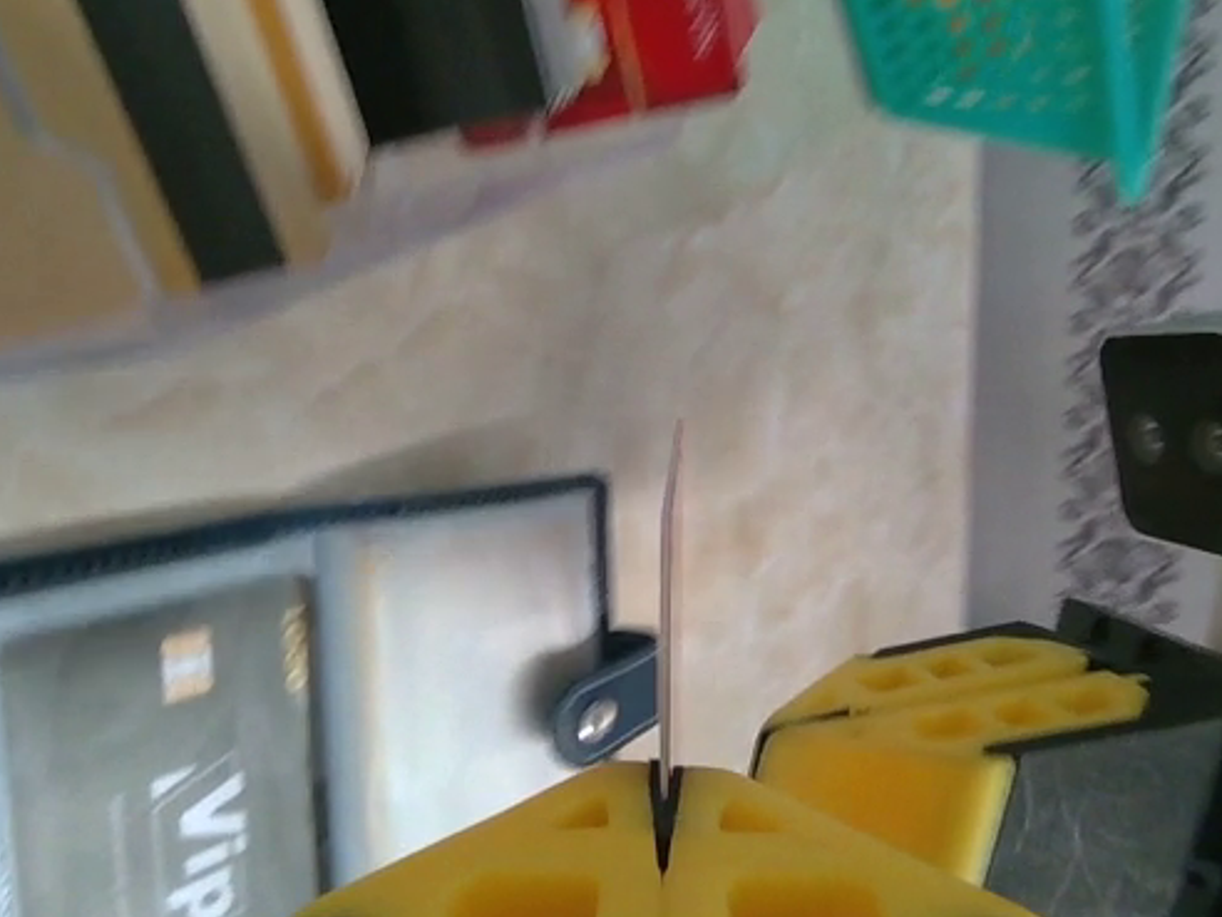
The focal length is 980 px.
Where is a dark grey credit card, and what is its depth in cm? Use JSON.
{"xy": [157, 721], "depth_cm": 15.8}
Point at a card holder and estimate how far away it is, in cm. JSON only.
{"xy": [455, 610], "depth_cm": 21.1}
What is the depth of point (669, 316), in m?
0.298
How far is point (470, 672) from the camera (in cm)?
21.6
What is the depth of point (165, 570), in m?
0.161
